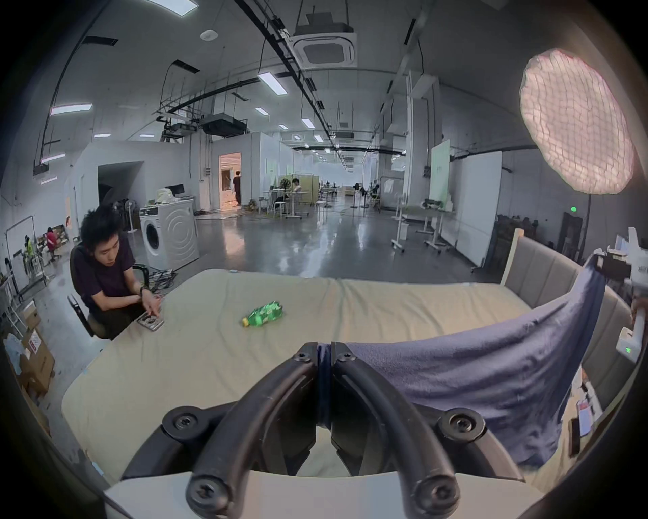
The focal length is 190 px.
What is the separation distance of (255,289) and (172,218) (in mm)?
1872

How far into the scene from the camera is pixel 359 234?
398.1 cm

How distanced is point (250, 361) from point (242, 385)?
0.092 meters

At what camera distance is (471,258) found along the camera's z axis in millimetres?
2560

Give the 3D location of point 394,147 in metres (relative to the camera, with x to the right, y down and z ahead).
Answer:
(2.653, -4.239, 6.154)

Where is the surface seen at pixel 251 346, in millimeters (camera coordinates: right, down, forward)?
(-239, 283, 564)

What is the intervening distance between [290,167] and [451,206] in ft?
19.070

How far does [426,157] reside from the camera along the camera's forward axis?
473.7 cm

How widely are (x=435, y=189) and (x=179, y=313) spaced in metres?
4.604

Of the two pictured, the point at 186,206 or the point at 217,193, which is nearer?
the point at 186,206

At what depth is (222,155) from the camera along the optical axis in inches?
234.87

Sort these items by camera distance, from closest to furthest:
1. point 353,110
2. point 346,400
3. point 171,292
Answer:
1. point 346,400
2. point 171,292
3. point 353,110

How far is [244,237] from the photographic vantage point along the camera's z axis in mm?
3631

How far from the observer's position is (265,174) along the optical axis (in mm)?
6364

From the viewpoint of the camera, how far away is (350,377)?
72mm

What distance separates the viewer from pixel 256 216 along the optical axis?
555.3 centimetres

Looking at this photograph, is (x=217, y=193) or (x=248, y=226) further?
(x=217, y=193)

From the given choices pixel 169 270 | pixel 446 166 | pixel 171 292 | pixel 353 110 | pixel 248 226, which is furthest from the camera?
pixel 353 110

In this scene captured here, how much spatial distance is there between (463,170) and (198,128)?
821.2cm

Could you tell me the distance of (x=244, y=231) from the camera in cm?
400.0

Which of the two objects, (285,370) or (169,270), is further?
(169,270)

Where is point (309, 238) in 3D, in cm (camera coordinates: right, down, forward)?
(-28.4, -42.4, 363.1)

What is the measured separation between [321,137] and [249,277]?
24.215 ft
